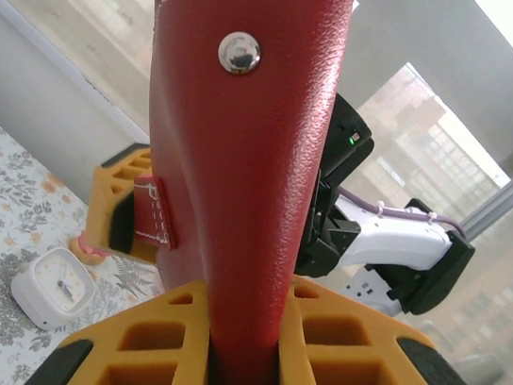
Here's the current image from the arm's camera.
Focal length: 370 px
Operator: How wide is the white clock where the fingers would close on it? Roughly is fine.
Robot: 94mm, roughly.
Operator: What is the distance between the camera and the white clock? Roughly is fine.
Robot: It's 471mm away.
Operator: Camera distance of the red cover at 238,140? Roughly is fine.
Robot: Depth: 57mm.
